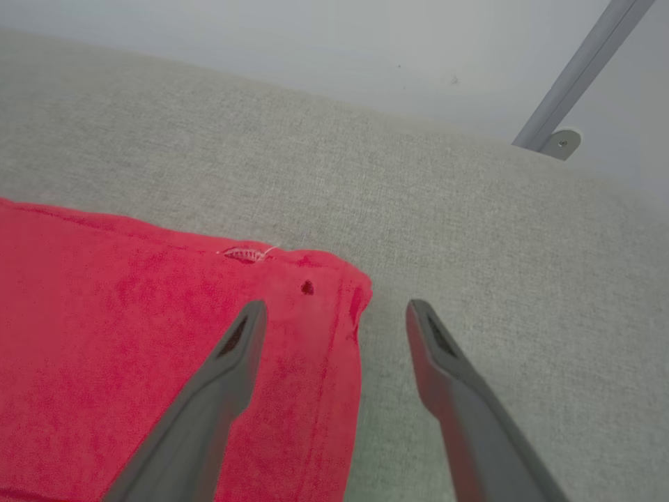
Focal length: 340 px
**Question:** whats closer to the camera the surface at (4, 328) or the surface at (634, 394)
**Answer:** the surface at (4, 328)

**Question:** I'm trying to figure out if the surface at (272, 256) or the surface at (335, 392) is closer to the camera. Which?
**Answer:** the surface at (335, 392)

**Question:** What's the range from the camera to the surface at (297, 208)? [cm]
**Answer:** approx. 21.8 centimetres

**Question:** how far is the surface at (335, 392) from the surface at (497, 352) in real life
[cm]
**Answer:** approx. 9.7 centimetres

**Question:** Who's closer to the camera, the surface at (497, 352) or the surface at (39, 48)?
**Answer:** the surface at (497, 352)

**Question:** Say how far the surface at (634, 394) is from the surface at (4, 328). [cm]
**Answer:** approx. 33.9 centimetres

